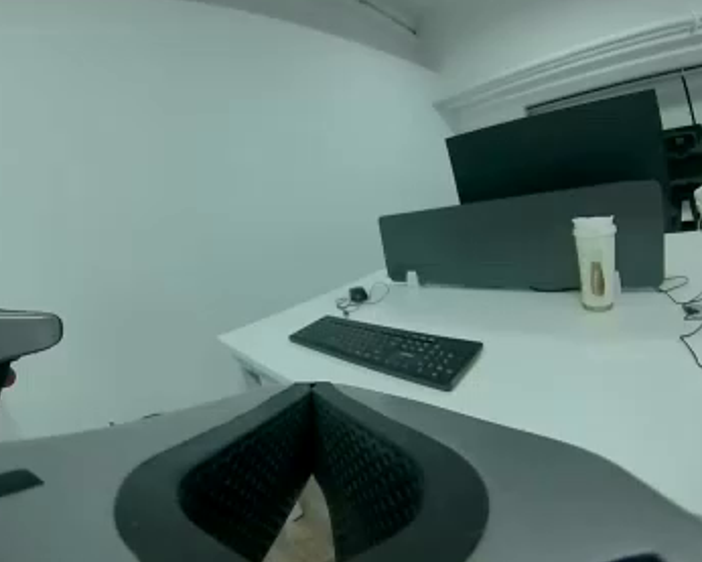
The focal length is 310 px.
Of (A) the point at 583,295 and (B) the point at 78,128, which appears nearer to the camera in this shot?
(A) the point at 583,295

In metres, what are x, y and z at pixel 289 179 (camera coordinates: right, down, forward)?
(-0.373, -0.610, 1.763)

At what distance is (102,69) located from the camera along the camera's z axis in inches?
38.76

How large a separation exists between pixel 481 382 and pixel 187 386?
136.3 cm

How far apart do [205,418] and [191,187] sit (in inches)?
61.38

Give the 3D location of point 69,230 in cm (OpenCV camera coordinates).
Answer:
(-117.5, -17.2, 98.2)

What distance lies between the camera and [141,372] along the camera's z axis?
1201 millimetres

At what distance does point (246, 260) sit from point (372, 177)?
4.071 ft

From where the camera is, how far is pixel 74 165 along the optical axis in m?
0.968

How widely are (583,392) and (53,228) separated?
1685 millimetres

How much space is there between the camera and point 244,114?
1.544m

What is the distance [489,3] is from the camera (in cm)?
241.0

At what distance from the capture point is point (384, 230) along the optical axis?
1050 mm

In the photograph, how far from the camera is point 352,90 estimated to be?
219.2 cm

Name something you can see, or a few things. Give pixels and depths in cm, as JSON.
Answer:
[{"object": "keyboard", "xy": [384, 347], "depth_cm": 63.4}]

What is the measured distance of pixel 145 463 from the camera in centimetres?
5.6

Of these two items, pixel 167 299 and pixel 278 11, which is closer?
pixel 167 299

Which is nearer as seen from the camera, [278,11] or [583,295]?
[583,295]
